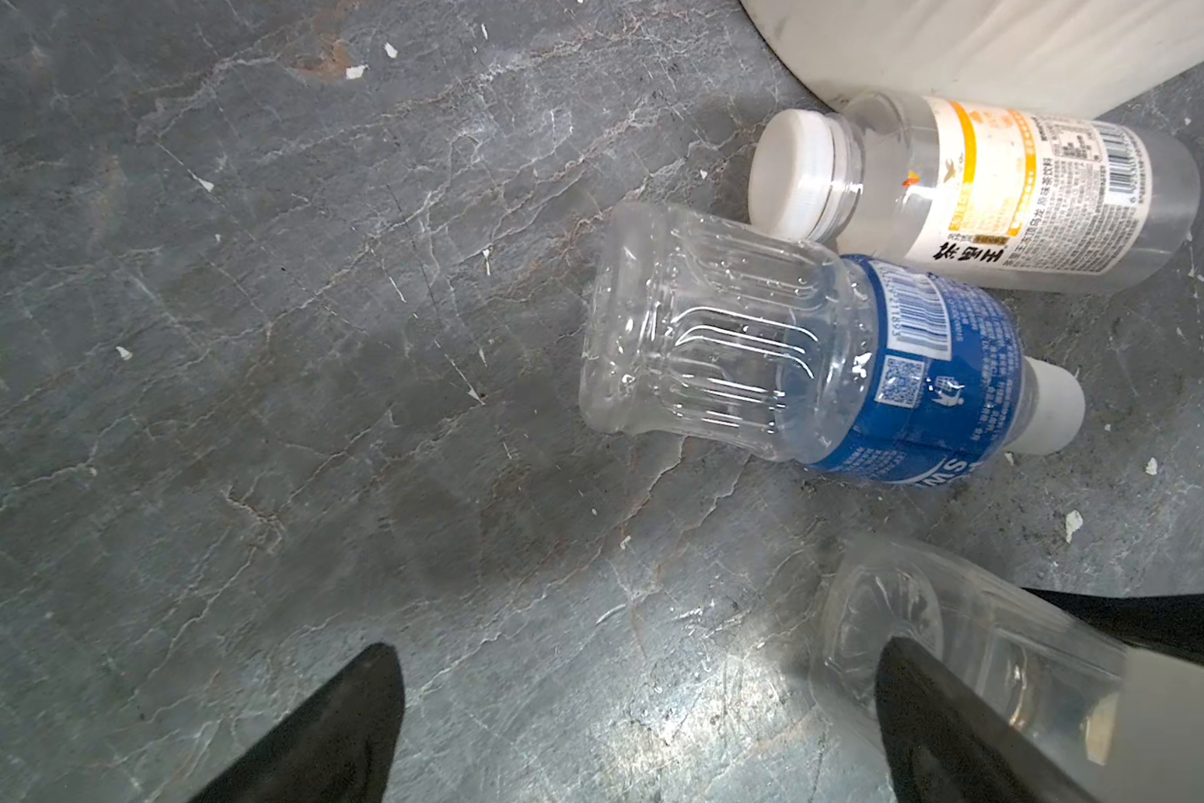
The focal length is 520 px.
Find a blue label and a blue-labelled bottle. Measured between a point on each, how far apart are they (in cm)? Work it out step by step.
Blue label: at (935, 416), depth ≈ 14.0 cm
Blue-labelled bottle: at (853, 364), depth ≈ 13.6 cm
Difference across the image ≈ 2.7 cm
Depth difference = 14.0 − 13.6 = 0.4 cm
Straight-line distance = √(difference across the image² + depth difference²) = √(2.7² + 0.4²) = 2.7 cm
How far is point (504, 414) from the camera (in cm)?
17.5
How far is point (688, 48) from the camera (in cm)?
20.9
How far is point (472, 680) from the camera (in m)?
0.162
